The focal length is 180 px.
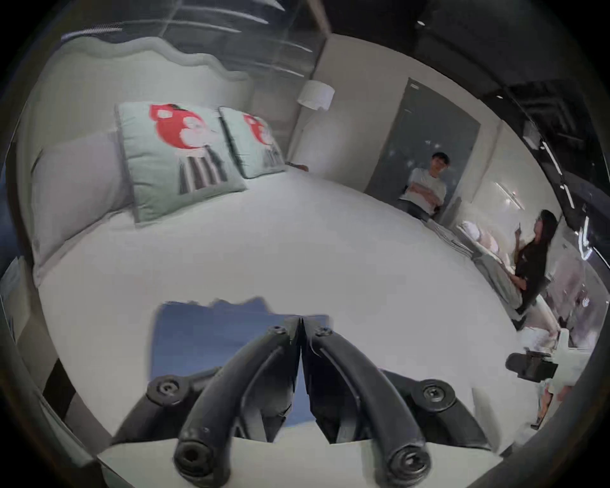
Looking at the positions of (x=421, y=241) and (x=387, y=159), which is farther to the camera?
(x=387, y=159)

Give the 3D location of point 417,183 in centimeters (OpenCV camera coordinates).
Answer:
(115.7, -62.9, 157.3)

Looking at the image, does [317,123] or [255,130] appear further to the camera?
[317,123]

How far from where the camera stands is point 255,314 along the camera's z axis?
9.98 inches

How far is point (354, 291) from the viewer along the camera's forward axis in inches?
14.33

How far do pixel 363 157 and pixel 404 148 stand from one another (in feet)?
2.21

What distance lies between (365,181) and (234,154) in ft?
7.67

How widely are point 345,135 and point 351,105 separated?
500 mm

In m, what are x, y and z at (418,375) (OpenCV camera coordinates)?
(0.197, 0.230, 0.218)

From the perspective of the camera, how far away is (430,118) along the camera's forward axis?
185.6 cm

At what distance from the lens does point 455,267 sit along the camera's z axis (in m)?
0.67

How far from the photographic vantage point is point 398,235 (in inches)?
28.68

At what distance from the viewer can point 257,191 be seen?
66.5 cm

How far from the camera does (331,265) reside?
0.42 metres

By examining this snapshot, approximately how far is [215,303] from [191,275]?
0.08 meters

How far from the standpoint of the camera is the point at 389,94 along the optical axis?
1.86 metres

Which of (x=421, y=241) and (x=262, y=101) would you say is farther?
(x=262, y=101)

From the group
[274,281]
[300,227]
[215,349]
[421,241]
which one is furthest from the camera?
[421,241]

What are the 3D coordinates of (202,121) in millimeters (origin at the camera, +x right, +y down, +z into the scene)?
(-345, -409, 447)

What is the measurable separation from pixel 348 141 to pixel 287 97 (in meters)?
1.12

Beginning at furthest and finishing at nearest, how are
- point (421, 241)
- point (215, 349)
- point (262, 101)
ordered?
point (262, 101)
point (421, 241)
point (215, 349)

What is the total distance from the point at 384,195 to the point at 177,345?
300.7 centimetres

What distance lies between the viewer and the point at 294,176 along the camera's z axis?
1.04 meters
